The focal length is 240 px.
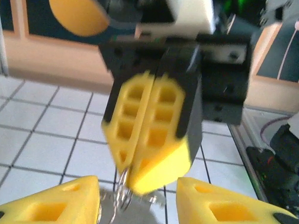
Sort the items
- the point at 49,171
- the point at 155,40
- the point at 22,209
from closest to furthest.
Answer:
the point at 22,209, the point at 155,40, the point at 49,171

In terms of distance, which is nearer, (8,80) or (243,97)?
(243,97)

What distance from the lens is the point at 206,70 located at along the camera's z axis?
0.159 m

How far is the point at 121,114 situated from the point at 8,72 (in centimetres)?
74.8

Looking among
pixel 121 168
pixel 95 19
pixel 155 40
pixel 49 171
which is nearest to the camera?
pixel 121 168

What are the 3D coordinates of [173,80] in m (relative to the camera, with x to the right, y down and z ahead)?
(0.013, -0.018, 0.133)

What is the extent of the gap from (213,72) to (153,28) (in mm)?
50

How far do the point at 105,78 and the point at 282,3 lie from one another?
1.991 ft

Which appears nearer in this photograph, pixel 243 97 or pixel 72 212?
pixel 72 212

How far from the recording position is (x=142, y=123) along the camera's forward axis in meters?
0.131

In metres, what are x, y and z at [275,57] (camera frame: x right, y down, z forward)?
(0.374, -0.162, 0.711)

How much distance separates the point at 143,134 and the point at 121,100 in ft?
0.084

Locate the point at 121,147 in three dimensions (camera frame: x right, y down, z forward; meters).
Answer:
(-0.015, 0.019, 0.128)

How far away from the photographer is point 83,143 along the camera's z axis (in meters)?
0.519

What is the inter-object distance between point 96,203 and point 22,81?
0.669 meters

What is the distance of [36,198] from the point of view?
71mm

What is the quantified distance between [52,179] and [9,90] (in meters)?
0.324

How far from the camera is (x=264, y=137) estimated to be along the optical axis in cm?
68.3

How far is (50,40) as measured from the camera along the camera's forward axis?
67.1cm

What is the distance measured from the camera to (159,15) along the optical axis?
124mm

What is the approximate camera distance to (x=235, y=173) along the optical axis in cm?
55.1

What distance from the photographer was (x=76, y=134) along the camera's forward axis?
0.537m

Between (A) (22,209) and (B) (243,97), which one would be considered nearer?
(A) (22,209)
